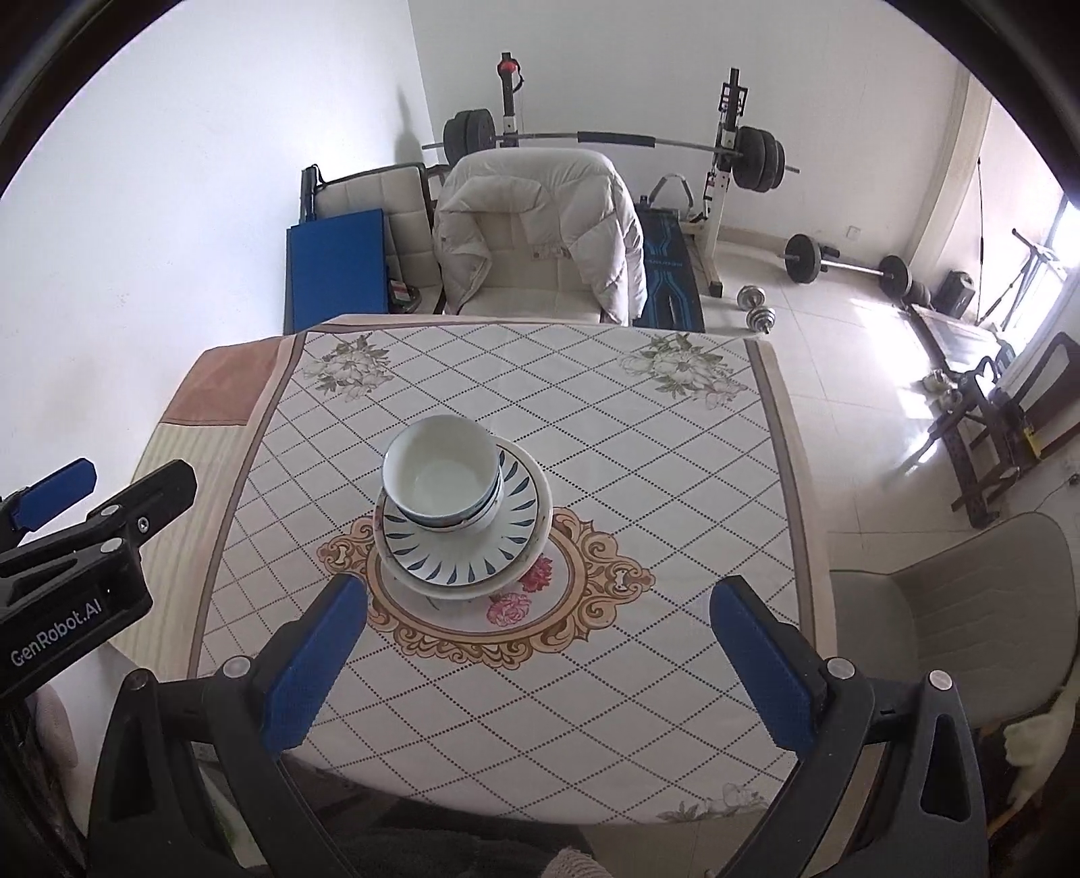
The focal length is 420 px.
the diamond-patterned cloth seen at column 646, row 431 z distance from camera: 21.3 in
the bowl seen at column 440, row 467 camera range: 16.9 in
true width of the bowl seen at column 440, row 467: 4.6 in
